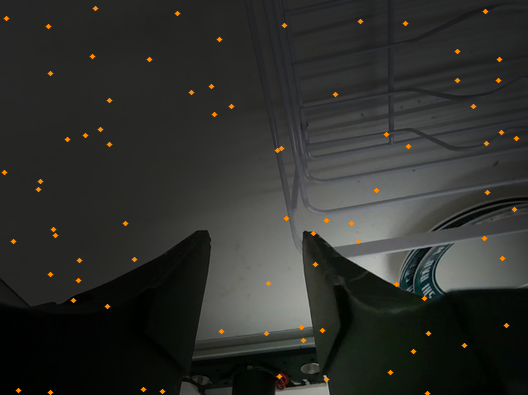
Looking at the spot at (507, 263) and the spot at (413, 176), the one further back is the spot at (507, 263).
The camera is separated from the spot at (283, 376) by 48.6 centimetres.
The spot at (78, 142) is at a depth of 27.0 centimetres.
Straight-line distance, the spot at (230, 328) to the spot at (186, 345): 34.0 centimetres.
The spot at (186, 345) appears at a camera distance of 11.0 centimetres.
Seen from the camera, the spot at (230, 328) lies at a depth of 42.9 centimetres.
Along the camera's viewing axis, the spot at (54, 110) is 25.4 centimetres out.
